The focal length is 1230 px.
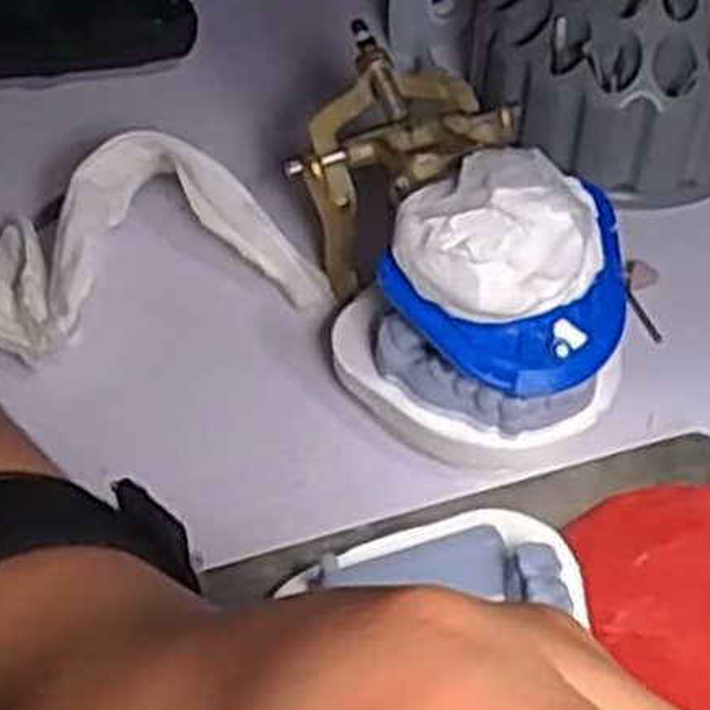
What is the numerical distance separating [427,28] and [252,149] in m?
0.086

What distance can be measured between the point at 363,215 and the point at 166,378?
8.1 centimetres

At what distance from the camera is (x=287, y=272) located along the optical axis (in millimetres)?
381

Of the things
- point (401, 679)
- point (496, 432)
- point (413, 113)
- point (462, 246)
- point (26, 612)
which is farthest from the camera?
point (413, 113)

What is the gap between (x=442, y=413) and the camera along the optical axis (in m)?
0.332

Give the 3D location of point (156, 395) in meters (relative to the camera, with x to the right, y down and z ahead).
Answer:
(-0.062, 0.012, 0.380)

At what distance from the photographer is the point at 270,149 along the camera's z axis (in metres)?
0.433

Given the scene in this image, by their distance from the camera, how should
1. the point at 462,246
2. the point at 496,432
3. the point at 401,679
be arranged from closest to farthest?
the point at 401,679 → the point at 462,246 → the point at 496,432

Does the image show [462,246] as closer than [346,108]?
Yes

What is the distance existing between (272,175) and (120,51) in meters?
0.083

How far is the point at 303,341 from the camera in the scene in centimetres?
38.1

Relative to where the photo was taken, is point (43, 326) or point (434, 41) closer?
point (43, 326)

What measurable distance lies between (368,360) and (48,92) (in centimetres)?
19.3

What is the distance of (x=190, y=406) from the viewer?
37.6 centimetres

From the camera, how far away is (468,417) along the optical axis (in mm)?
329

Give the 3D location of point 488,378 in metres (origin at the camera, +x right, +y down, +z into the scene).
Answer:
(0.034, 0.006, 0.316)

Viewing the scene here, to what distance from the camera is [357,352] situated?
34.8cm

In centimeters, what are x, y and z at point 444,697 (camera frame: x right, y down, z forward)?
(1.0, 3.9, 14.0)

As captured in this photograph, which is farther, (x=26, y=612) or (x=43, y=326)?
(x=43, y=326)

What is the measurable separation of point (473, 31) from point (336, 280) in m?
0.138

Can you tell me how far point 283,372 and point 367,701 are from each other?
9.34 inches

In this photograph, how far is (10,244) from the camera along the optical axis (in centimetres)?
38.9

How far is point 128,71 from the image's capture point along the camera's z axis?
1.508ft
